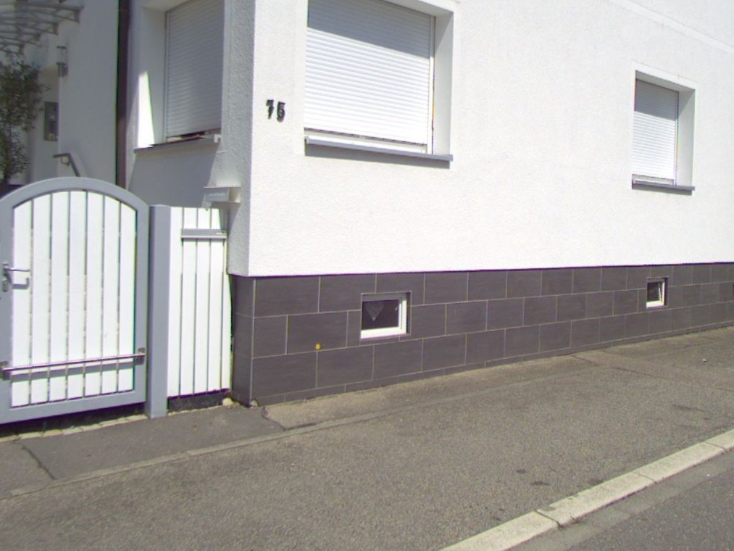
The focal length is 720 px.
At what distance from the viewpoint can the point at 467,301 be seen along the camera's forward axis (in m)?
6.96

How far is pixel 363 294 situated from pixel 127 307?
191 cm

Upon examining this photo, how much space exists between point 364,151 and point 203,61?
1.77 meters

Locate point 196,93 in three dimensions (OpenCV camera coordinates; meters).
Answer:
(-1.56, -1.61, 6.59)

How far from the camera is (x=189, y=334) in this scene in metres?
5.47

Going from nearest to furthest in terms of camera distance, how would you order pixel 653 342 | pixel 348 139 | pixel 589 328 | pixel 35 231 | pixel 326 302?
pixel 35 231, pixel 326 302, pixel 348 139, pixel 589 328, pixel 653 342

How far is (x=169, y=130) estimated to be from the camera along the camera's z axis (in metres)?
7.06

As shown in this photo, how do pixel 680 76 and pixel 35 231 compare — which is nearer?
pixel 35 231

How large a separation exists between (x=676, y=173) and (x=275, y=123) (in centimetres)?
682

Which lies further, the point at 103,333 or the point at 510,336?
the point at 510,336

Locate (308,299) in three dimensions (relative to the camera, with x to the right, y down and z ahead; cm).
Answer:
(-46, 18, 576)

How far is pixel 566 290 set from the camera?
799 cm

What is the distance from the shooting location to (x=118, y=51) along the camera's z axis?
7.08 metres

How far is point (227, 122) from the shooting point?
5.61 meters

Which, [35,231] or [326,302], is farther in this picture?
[326,302]

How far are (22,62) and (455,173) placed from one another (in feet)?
19.8

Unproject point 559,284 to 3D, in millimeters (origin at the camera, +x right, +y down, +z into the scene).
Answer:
(2138, 99, 7927)

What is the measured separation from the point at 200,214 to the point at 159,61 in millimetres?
2386

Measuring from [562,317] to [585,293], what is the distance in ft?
1.65

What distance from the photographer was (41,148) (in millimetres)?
9589

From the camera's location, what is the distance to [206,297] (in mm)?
5532

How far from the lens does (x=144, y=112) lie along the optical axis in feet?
22.9

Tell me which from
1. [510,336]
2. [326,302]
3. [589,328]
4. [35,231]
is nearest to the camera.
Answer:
[35,231]
